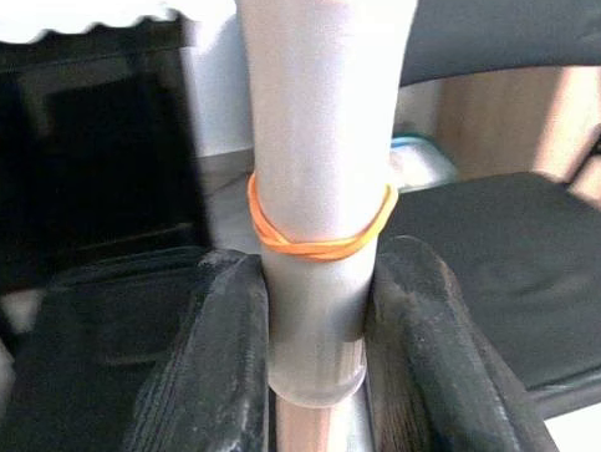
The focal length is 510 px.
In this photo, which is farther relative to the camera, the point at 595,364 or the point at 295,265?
the point at 595,364

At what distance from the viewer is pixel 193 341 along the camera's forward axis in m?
0.068

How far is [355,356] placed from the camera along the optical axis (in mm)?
102

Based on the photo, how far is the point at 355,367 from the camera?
0.341ft

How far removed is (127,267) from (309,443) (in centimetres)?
80.7

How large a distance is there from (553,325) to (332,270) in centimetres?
54.8

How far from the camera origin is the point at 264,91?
6.8 centimetres

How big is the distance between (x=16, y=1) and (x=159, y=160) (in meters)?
0.382

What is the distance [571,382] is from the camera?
49.4cm

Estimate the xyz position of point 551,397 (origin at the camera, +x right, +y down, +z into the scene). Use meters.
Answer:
(0.238, 0.163, 0.486)

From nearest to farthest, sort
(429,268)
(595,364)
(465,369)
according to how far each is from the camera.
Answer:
(465,369) < (429,268) < (595,364)

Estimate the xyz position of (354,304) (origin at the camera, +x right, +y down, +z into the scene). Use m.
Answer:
(0.009, 0.014, 0.089)

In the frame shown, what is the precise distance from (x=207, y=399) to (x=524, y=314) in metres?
0.569

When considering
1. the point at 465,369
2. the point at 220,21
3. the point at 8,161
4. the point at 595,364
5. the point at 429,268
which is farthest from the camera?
the point at 8,161

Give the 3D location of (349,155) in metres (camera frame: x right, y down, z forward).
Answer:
(0.007, -0.010, 0.070)

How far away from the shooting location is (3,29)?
1.872 feet

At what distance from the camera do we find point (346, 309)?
8.9 centimetres

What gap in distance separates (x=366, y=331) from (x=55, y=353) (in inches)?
30.68

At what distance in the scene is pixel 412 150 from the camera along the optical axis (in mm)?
1178

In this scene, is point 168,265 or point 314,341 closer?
point 314,341

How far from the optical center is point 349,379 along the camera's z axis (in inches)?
4.15

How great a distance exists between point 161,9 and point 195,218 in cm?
44.3

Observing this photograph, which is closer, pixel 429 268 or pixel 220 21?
pixel 429 268
